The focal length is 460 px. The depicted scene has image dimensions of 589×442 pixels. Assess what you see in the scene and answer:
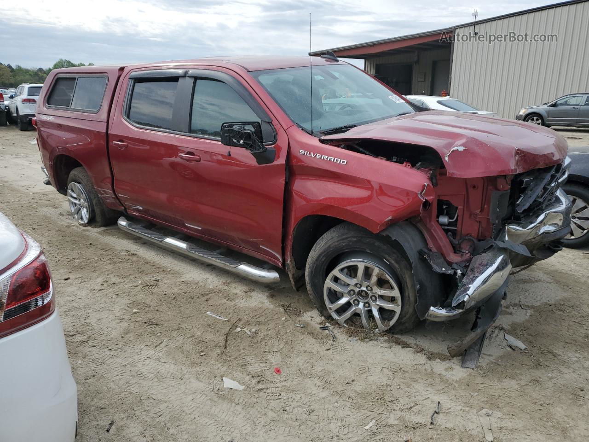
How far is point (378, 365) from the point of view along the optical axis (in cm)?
295

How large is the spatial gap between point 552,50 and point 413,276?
17965 mm

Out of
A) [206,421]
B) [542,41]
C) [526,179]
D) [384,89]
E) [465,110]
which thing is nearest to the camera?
[206,421]

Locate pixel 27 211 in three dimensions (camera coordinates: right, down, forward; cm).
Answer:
(-388, -14, 664)

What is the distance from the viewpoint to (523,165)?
279 centimetres

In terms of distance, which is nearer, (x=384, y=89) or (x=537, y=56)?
(x=384, y=89)

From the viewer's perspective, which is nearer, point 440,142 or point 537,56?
point 440,142

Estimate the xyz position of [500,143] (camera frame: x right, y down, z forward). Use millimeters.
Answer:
(1278, -480, 2824)

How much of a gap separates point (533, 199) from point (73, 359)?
11.0ft

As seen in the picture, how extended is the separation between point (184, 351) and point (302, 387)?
0.91 meters

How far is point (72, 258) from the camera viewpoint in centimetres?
484

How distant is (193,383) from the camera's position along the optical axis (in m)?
2.83

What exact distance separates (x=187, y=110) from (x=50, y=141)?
2705 mm

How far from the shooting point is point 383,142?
9.93ft

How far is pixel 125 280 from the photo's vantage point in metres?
4.29

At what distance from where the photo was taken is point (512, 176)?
9.84 ft

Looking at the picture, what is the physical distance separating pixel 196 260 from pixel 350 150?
233 cm

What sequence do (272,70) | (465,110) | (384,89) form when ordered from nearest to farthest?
(272,70) → (384,89) → (465,110)

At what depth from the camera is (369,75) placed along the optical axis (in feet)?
15.2

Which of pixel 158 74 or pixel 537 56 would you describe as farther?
pixel 537 56

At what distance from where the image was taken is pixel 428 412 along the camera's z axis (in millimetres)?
2537

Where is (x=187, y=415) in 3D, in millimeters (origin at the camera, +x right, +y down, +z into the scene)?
(-603, 1094, 2572)

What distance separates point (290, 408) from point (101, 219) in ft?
13.0
